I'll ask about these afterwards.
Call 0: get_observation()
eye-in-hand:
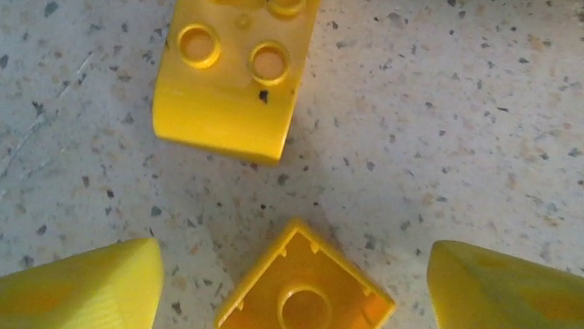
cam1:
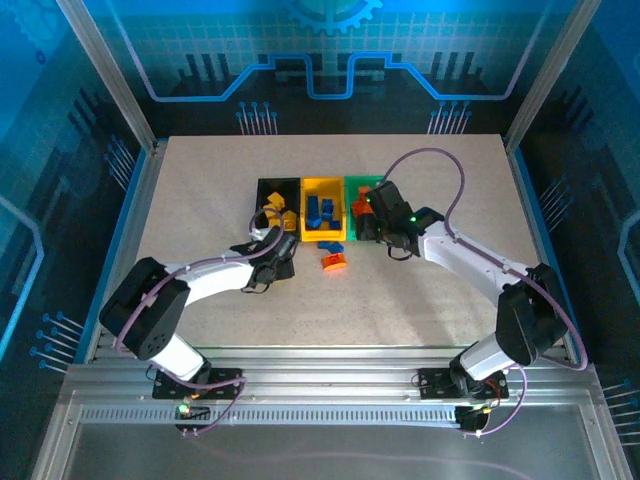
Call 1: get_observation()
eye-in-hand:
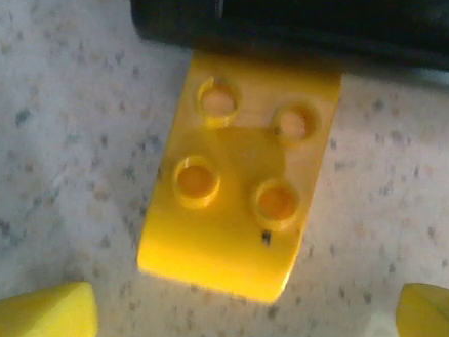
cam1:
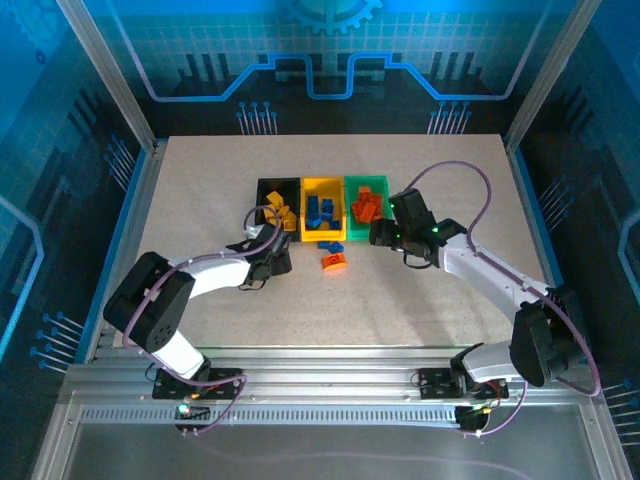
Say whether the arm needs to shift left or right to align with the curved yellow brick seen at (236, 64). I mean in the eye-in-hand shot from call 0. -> left
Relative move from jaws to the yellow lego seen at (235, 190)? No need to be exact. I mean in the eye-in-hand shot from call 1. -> 0 centimeters left, 3 centimeters up and 0 centimeters forward to get there.
